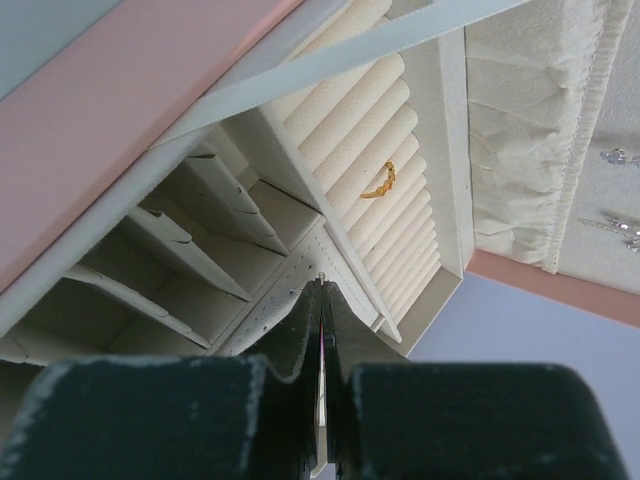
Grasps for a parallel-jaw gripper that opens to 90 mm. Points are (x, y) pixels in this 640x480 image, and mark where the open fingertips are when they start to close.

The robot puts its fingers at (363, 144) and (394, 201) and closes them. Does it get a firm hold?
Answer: Yes

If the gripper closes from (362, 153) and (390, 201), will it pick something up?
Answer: Yes

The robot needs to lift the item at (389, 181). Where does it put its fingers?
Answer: [[349, 162], [398, 194]]

